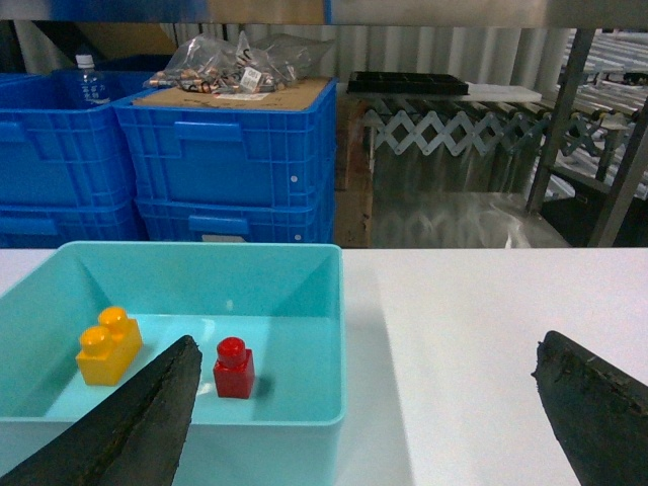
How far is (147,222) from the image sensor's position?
0.72m

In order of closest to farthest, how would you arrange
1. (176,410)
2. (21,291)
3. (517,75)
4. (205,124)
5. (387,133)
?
(176,410), (21,291), (205,124), (387,133), (517,75)

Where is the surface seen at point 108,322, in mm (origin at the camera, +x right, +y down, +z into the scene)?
(-217, 68, 401)

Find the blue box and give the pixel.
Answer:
(338, 334)

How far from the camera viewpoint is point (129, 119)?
63.1cm

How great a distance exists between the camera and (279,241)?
0.71m

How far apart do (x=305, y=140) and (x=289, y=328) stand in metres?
0.30

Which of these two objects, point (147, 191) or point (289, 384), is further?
point (147, 191)

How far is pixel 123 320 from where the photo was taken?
410 millimetres

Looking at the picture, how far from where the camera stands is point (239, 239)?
710mm

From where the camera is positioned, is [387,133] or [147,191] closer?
[147,191]

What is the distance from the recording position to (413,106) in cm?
155.5

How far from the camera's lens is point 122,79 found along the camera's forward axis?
3.107ft

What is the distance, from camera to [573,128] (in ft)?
5.12

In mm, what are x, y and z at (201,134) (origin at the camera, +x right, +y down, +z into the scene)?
(-192, -180, 613)

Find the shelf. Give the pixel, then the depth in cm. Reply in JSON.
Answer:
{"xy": [564, 112], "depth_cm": 124.8}

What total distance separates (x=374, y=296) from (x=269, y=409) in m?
0.22

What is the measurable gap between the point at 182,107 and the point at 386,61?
1605mm

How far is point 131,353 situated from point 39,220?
40.1cm

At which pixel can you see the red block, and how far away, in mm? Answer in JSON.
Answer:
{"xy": [233, 369], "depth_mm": 373}
